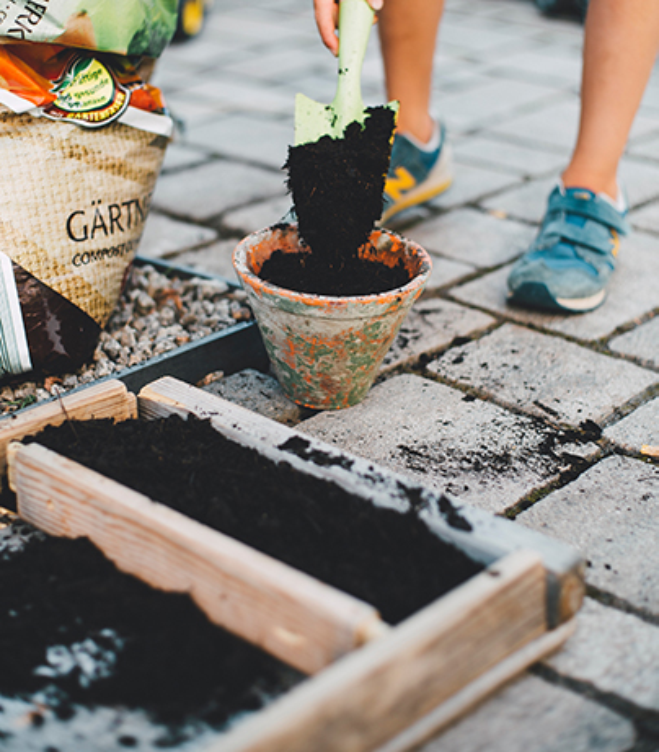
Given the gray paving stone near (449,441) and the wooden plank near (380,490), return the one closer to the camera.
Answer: The wooden plank.
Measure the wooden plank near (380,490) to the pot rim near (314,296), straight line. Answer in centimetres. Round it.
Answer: Approx. 19 cm.
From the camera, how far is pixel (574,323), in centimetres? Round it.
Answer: Approx. 127 cm.
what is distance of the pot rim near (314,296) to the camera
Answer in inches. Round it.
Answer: Approx. 40 in.
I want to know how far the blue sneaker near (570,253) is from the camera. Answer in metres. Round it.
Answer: Approx. 1.29 m.
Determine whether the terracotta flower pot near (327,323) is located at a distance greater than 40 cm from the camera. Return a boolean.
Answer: True
